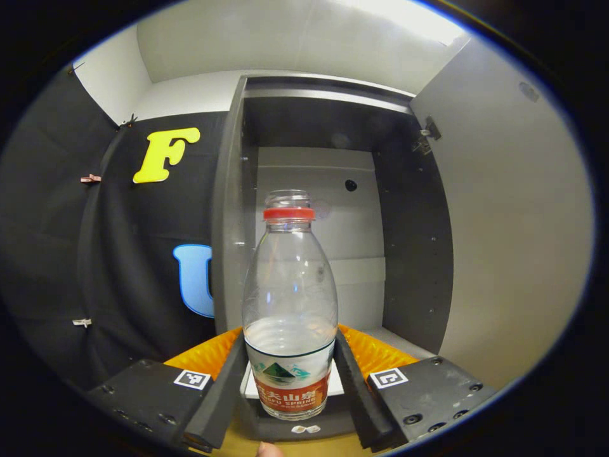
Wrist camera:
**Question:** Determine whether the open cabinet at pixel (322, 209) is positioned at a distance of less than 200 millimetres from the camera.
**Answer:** No.

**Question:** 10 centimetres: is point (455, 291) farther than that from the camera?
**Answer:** Yes.

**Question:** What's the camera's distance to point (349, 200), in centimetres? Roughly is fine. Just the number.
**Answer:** 56

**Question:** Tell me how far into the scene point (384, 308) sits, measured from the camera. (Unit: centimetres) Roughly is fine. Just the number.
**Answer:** 52

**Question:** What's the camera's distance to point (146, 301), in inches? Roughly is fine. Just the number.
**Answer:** 21

